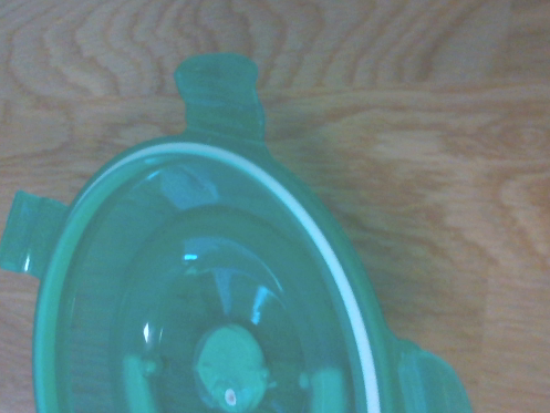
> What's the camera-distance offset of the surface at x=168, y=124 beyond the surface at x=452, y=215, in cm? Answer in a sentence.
The surface at x=168, y=124 sits deeper in the scene than the surface at x=452, y=215, by 7.7 cm.
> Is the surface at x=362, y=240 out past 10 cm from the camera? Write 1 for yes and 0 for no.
1
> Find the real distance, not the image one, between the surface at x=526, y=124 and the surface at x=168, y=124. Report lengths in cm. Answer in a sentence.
The 3D distance between the surface at x=526, y=124 and the surface at x=168, y=124 comes to 14.8 cm.
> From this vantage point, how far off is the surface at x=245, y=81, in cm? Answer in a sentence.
The surface at x=245, y=81 appears at a camera distance of 25.6 cm.
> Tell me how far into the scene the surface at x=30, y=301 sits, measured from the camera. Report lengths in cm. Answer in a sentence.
The range from the camera to the surface at x=30, y=301 is 34.2 cm.
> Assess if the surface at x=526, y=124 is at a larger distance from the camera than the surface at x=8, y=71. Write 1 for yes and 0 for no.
0
